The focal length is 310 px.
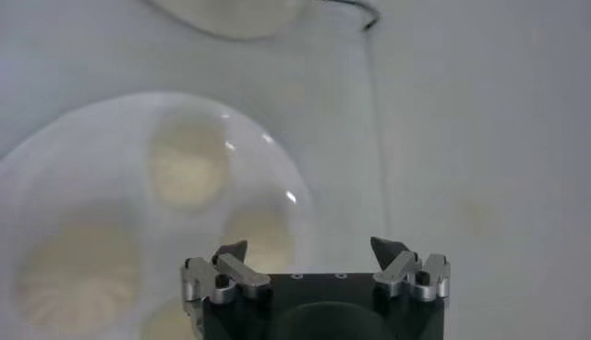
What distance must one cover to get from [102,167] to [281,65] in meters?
0.268

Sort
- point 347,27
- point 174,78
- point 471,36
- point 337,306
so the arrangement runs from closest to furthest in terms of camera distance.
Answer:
point 337,306 < point 174,78 < point 471,36 < point 347,27

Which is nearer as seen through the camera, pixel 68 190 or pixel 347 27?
pixel 68 190

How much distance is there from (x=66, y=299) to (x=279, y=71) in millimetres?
346

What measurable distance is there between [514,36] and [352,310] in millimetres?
435

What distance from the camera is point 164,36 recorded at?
332 millimetres

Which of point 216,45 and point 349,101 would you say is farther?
point 349,101

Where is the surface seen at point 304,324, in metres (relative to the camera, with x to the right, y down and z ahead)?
(0.003, 0.062, 0.127)

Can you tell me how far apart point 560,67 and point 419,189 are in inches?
9.01

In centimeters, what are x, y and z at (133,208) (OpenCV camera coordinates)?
(-15.1, 3.0, 27.8)

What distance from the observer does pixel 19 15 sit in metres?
0.256

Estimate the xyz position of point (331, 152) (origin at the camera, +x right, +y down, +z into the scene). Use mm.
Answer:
(52, -35, 463)

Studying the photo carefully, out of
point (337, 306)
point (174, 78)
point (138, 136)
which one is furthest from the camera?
point (174, 78)

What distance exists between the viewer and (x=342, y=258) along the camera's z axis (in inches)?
17.33

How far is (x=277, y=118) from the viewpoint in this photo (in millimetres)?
410

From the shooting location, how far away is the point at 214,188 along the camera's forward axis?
331 millimetres

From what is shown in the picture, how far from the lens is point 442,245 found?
0.455 m

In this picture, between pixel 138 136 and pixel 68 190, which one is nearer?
pixel 68 190

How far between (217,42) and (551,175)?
0.432m

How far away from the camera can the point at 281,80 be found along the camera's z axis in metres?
0.426

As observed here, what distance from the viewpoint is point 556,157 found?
35.4cm

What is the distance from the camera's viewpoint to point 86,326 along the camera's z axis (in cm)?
24.3

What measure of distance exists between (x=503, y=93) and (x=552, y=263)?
0.713 ft
